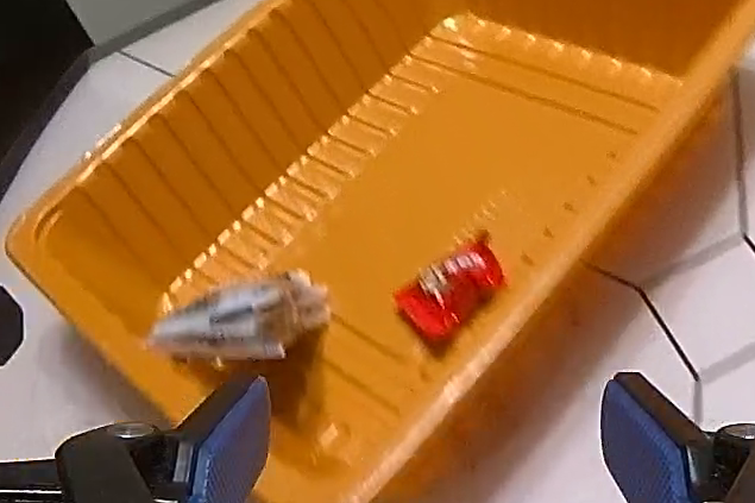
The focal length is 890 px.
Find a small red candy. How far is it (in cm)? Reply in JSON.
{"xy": [453, 285], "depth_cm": 31.7}
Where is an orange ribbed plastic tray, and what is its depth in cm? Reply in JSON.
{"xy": [494, 60], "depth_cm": 43.0}
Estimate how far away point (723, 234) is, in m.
0.324
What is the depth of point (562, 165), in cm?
36.7
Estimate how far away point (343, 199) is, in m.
0.394
